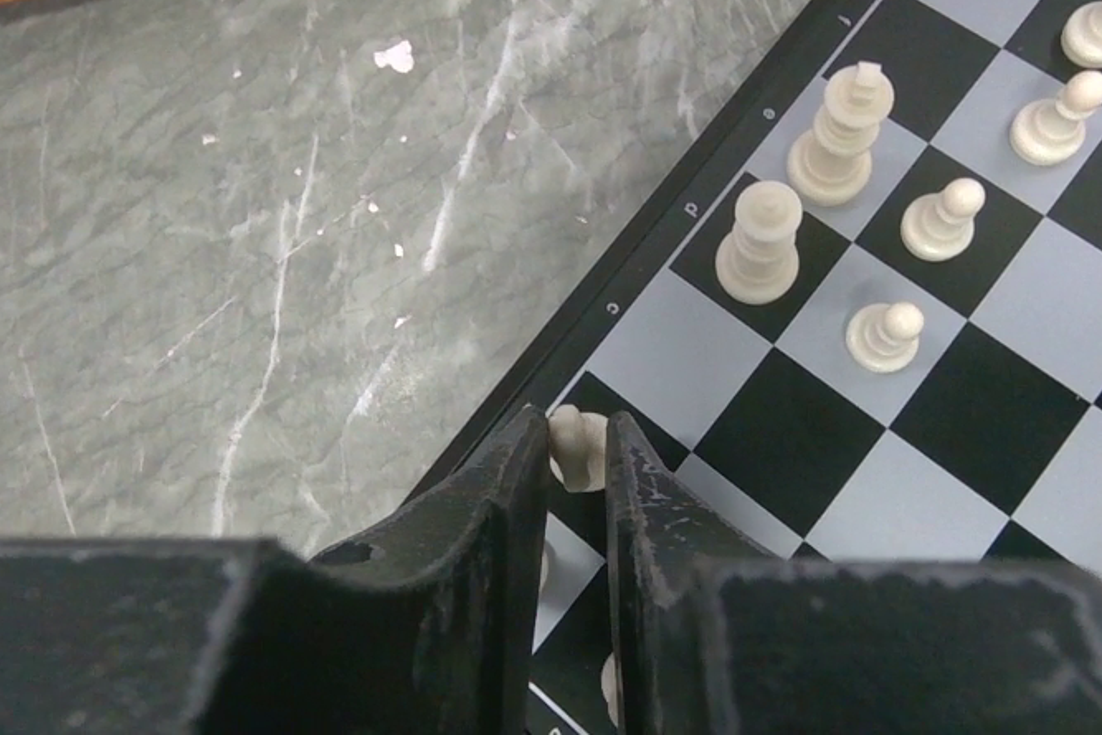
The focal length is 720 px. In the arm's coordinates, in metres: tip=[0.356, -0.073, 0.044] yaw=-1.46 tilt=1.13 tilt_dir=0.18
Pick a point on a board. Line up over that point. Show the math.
Board: pixel (1083, 436)
Going straight down, the gripper lands at: (579, 428)
Offset right in the picture ≈ 0.109 m
Offset up in the picture ≈ 0.000 m
Picture right, in the arm's axes = (cos(yaw), sin(yaw)) = (cos(-1.46), sin(-1.46)) = (0.111, -0.994)
Picture up, in the arm's axes = (-sin(yaw), cos(yaw)) = (0.994, 0.111)
Move = offset right * picture right + offset up * picture up = 0.109 * (0.111, -0.994) + 0.000 * (0.994, 0.111) = (0.012, -0.108) m
New position = tip + move = (0.356, -0.073) + (0.012, -0.108) = (0.368, -0.181) m
Distance to move = sqrt(0.012^2 + (-0.108)^2) = 0.109 m
Lined up already (within 0.02 m)? 0.109 >= 0.02, so no
